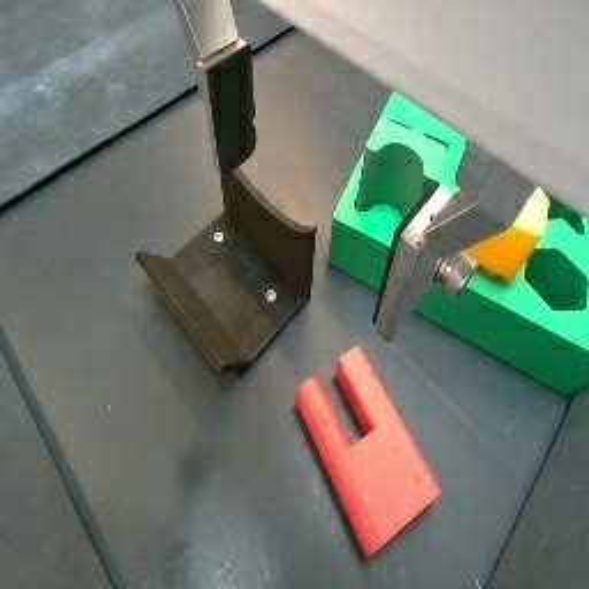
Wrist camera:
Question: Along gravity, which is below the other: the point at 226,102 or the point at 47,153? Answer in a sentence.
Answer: It's the point at 47,153.

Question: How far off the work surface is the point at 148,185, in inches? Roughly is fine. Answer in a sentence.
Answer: Its height is 0in.

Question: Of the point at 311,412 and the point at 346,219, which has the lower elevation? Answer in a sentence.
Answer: The point at 311,412 is lower.

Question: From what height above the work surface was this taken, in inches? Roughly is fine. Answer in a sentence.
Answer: It's 11in up.

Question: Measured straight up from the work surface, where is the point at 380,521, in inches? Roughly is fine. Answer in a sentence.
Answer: Its height is 1in.

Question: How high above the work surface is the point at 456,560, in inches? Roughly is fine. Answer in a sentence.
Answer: Its height is 0in.

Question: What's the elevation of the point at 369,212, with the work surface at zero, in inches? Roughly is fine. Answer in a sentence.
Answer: Its height is 2in.

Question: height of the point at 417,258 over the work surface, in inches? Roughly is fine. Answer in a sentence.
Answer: It's 8in up.

